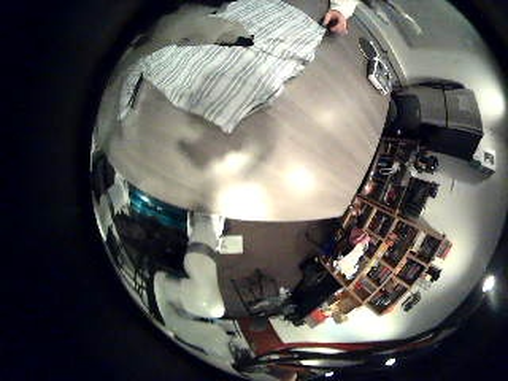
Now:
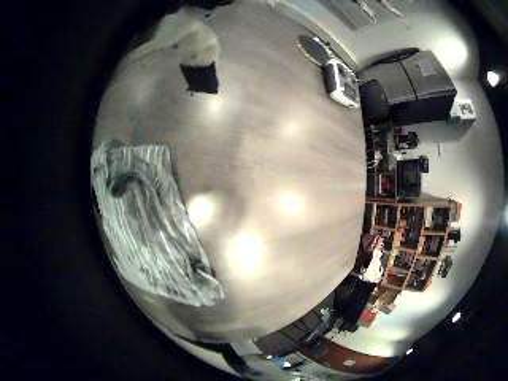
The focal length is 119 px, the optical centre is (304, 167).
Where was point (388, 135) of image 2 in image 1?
[412, 153]
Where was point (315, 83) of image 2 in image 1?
[361, 67]
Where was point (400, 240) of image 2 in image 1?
[384, 252]
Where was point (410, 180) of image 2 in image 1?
[415, 198]
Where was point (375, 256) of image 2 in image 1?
[356, 250]
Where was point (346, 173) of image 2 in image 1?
[363, 126]
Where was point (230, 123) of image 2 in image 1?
[316, 59]
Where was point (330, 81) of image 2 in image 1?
[371, 69]
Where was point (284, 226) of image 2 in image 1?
[319, 116]
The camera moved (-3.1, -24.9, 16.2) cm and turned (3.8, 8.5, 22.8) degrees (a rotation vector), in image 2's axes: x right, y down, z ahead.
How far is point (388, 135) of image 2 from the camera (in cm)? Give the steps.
In image 1: (412, 153)
Lens distortion: too large to triangulate
Estimated depth ≈ 176.1 cm
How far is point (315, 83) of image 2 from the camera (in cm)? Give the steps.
In image 1: (361, 67)
Lens distortion: too large to triangulate
Estimated depth ≈ 30.2 cm
